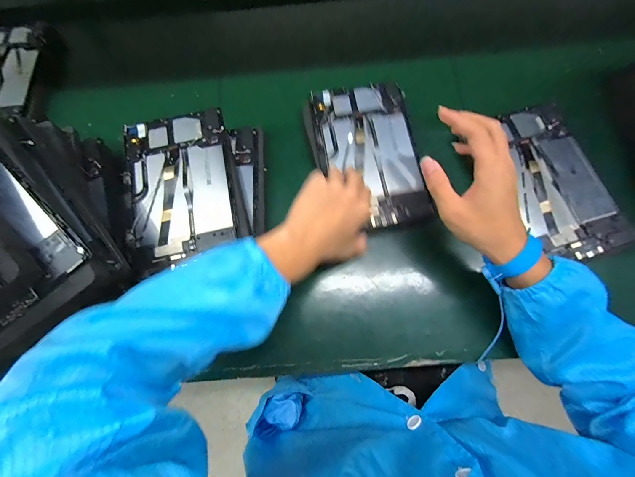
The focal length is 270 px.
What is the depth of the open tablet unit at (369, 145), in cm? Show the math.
Edge pixels: (343, 88), (381, 229)
Real size: about 22.8 cm
Size in the image = sqrt((381 - 343)^2 + (229 - 88)^2) = 146 px
Distance from the camera = focal length * real size / size in the image = 270 * 22.8 / 146 = 42.2 cm
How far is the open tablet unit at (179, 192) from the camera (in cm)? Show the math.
Edge pixels: (155, 120), (188, 258)
Real size: about 20.4 cm
Size in the image = sqrt((188 - 155)^2 + (258 - 120)^2) = 142 px
Distance from the camera = focal length * real size / size in the image = 270 * 20.4 / 142 = 38.8 cm
